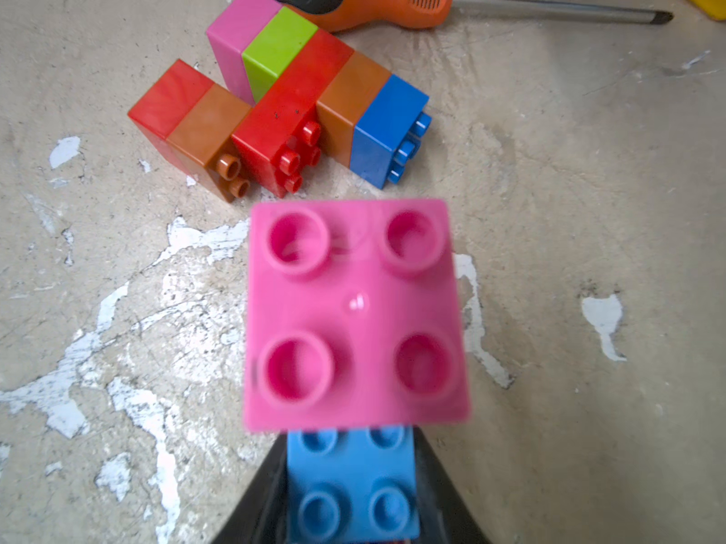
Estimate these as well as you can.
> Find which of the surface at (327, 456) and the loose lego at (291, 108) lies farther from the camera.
The loose lego at (291, 108)
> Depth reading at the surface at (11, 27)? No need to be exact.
Roughly 152 mm
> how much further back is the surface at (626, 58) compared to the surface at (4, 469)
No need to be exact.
Roughly 80 mm
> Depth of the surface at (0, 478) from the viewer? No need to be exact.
Roughly 112 mm
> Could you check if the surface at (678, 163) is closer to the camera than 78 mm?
No
